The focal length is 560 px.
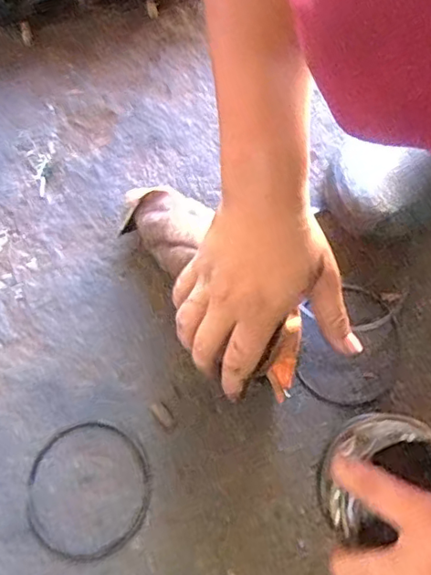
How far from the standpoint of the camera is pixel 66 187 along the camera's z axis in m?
0.549

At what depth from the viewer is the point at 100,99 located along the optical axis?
1.881 feet

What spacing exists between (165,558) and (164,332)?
0.170 meters

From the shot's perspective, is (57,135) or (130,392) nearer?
(130,392)

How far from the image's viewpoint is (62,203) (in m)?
0.546

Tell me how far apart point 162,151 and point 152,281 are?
13.6 centimetres

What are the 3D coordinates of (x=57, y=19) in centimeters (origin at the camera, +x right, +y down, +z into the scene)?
(-17.4, -29.5, 57.4)

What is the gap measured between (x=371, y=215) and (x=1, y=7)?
16.97 inches

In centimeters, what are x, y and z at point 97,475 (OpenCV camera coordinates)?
(-9.6, 14.5, 49.1)

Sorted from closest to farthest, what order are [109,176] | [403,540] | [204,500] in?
[403,540], [204,500], [109,176]

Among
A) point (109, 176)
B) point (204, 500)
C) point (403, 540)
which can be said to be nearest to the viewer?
point (403, 540)

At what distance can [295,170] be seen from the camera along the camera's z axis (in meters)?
0.386

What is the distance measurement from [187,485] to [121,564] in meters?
0.074

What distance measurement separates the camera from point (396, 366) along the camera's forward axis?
50.9cm

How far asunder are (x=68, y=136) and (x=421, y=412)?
0.419 metres

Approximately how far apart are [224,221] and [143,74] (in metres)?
0.260

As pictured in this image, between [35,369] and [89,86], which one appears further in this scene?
[89,86]

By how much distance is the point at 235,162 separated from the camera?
15.46 inches

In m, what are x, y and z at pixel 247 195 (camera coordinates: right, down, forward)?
(0.022, -0.067, 0.395)

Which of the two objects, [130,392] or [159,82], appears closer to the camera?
[130,392]

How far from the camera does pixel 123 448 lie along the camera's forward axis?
19.53 inches

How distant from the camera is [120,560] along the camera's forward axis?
47.8 centimetres

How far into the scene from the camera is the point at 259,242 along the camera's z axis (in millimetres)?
397
